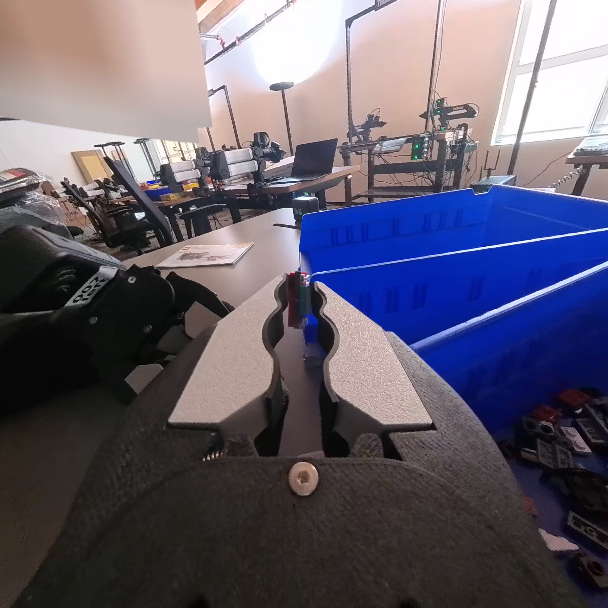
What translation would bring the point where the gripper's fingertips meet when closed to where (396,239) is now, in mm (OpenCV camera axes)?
(144, -84, 237)

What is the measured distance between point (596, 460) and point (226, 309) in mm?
257

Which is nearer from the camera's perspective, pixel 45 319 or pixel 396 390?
pixel 396 390

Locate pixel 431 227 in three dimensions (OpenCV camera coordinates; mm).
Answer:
(192, -115, 384)

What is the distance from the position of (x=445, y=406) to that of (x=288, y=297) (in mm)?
92

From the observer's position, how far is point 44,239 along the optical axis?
0.12 metres

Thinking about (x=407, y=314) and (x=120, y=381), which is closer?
(x=120, y=381)

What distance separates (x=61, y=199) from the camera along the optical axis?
134.61 inches

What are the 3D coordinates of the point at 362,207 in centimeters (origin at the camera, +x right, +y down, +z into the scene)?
(8.4, -14.0, 37.1)

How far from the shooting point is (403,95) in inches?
121.41

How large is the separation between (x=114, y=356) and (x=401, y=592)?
0.710 ft

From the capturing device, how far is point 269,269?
1.585 ft

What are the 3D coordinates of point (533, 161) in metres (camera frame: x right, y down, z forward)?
(2.483, -1.540, 2.760)

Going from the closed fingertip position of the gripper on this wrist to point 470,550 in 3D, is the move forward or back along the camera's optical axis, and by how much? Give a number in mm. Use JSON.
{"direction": "back", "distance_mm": 111}

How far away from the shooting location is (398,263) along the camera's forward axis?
0.632ft

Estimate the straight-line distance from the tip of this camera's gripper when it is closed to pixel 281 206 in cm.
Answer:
143.3

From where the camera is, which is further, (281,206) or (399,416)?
(281,206)

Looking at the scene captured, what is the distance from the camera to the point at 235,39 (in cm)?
403.5

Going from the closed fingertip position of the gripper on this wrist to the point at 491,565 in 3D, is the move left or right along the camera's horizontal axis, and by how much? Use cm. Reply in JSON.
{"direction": "right", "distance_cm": 3.2}

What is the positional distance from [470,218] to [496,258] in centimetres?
22.7

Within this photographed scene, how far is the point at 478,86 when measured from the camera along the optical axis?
2.80 meters

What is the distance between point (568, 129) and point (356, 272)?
3.96 metres

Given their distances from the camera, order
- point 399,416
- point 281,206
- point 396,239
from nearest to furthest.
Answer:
point 399,416 → point 396,239 → point 281,206

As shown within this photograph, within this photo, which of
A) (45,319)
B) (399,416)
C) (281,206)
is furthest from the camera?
(281,206)

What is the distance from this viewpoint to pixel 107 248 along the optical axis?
3557mm

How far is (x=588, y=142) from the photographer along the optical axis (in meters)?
2.04

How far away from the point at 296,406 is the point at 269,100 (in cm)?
534.3
